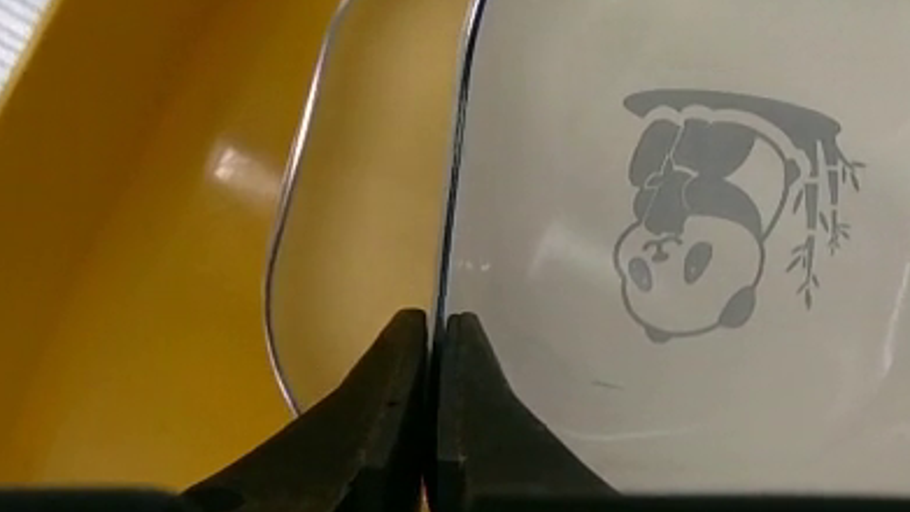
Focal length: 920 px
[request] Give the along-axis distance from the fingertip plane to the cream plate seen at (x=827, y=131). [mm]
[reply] 47 millimetres
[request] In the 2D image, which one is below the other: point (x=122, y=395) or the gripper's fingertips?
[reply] point (x=122, y=395)
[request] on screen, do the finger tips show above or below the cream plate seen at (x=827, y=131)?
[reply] below
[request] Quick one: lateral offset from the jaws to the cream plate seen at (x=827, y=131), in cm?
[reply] 7.5 centimetres right
